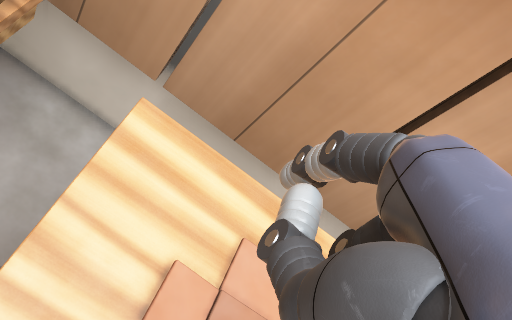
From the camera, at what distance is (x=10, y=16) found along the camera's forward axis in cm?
67.9

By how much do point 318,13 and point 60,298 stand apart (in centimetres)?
59.6

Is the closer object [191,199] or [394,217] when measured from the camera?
[394,217]

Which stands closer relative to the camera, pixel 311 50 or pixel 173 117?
pixel 311 50

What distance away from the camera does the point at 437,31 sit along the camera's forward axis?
0.718 m

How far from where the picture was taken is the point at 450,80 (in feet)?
2.523

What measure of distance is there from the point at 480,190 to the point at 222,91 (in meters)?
0.894

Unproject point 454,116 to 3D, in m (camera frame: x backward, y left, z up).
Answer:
(-0.815, -0.347, 0.076)

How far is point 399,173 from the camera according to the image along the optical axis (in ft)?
0.411

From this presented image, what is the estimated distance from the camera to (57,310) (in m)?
0.351

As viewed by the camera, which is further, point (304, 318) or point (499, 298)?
point (304, 318)

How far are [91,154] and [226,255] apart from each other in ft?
3.013

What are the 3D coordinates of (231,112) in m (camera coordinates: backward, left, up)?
(-1.011, 0.053, 0.103)

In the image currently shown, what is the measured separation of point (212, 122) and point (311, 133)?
0.233 metres

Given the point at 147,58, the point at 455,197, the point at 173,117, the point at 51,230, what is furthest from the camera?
the point at 173,117

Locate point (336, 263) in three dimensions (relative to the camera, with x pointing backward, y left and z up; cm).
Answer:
(-11.2, -1.9, -2.5)

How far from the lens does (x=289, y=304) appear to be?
0.128 meters

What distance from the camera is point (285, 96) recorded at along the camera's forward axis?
923mm

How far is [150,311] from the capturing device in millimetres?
375

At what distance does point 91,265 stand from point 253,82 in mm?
614

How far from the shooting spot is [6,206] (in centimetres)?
109.3

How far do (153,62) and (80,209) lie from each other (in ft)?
2.134

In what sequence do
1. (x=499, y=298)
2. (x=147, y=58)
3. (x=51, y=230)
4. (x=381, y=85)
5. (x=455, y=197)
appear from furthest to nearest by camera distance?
(x=147, y=58) > (x=381, y=85) > (x=51, y=230) > (x=455, y=197) > (x=499, y=298)
